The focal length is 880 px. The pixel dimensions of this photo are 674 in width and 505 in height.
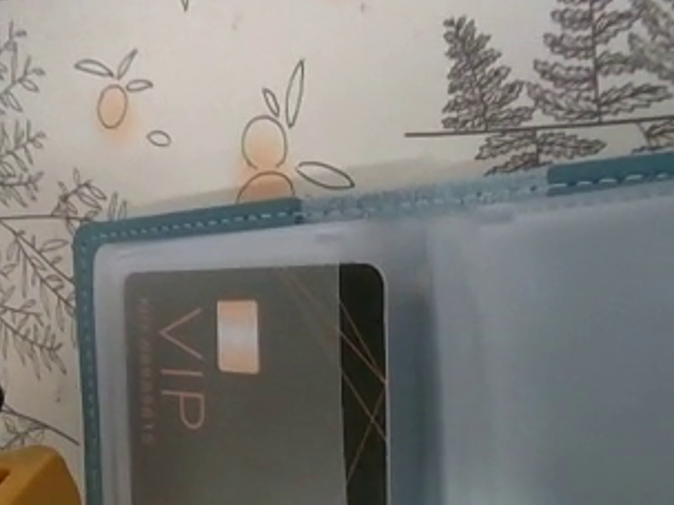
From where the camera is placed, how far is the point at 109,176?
0.553 feet

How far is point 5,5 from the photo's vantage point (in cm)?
18.7

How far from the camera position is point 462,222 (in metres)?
0.125

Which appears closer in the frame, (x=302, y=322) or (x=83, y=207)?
(x=302, y=322)

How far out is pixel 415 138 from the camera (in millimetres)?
129

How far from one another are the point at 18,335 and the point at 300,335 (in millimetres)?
92

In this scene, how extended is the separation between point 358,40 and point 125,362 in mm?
67

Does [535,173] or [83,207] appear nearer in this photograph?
[535,173]

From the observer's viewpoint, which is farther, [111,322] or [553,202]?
[111,322]

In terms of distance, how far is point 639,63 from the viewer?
0.364ft

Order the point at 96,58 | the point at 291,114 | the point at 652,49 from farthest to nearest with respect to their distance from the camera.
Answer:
the point at 96,58
the point at 291,114
the point at 652,49

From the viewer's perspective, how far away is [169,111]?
6.24 inches

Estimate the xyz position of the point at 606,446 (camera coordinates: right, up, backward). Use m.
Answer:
(0.034, -0.025, -0.112)

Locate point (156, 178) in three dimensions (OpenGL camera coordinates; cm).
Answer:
(-3.3, 1.4, -16.1)

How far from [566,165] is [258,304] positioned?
0.153ft

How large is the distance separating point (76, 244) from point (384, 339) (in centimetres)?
8.1

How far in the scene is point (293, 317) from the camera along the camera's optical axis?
125 mm

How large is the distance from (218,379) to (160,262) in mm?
29

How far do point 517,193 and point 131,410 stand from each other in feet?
0.247

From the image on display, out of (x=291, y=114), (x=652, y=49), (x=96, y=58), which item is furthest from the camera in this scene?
(x=96, y=58)

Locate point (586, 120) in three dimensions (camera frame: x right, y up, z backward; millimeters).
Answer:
(31, 16, -115)

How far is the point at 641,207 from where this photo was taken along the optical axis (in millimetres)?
110

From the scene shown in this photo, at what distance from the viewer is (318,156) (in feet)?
0.457
